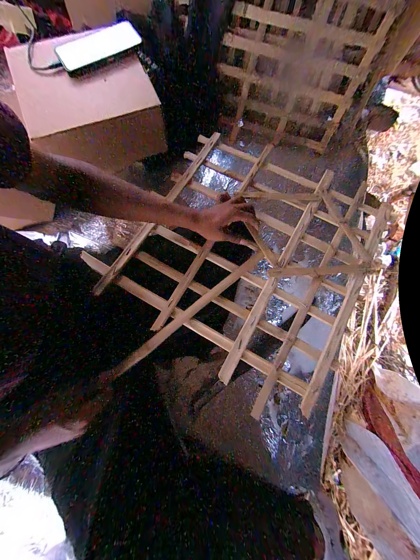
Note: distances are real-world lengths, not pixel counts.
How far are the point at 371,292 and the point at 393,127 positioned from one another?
126.1 centimetres

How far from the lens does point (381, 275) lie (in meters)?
1.092

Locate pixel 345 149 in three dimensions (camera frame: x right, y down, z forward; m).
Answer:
(0.420, -0.403, 0.572)

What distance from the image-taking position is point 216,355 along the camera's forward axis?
0.480 m

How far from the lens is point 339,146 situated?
0.573 m

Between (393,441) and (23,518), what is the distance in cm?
111.1

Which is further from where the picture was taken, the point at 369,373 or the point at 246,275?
the point at 369,373

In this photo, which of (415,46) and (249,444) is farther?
(415,46)

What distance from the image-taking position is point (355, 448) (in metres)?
0.767

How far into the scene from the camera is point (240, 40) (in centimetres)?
48.6

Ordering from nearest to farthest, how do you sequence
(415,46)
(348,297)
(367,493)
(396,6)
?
(348,297)
(396,6)
(415,46)
(367,493)

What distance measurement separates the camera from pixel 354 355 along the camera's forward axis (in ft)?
3.024

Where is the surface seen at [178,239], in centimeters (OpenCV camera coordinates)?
(-6.9, -8.8, 39.9)

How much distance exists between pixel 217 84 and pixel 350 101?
0.367 meters

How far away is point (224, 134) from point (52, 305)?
664mm

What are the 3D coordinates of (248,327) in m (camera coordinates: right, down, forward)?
(0.072, 0.088, 0.343)

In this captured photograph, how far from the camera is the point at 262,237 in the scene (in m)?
0.388

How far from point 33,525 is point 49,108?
0.900 meters

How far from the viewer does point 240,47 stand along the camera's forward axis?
1.620 feet

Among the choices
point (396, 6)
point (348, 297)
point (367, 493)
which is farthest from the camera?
point (367, 493)

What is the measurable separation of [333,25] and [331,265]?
0.594m

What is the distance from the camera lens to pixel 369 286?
42.27 inches
